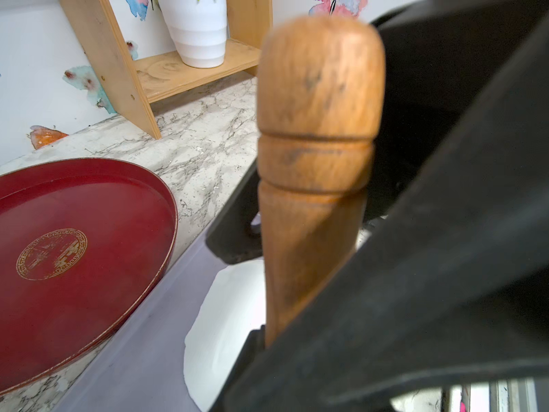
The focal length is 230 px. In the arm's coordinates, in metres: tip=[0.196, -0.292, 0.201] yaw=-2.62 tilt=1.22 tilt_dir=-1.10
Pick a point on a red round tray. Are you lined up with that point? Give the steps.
Red round tray: pixel (72, 225)
Going straight down, the gripper lands at: (278, 399)
Gap right in the picture ≈ -0.294 m
Gap up in the picture ≈ 0.177 m
Picture right, in the arm's axes = (cos(yaw), sin(yaw)) = (cos(-2.62), sin(-2.62)) = (-0.867, -0.498)
Picture up, in the arm's axes = (-sin(yaw), cos(yaw)) = (0.498, -0.867)
Move = gap right * picture right + gap up * picture up = -0.294 * (-0.867, -0.498) + 0.177 * (0.498, -0.867) = (0.343, -0.007) m
New position = tip + move = (0.196, -0.292) + (0.343, -0.007) = (0.539, -0.299) m
Distance to move = sqrt(0.343^2 + (-0.007)^2) = 0.343 m
Lined up (within 0.02 m)? 0.343 >= 0.02, so no
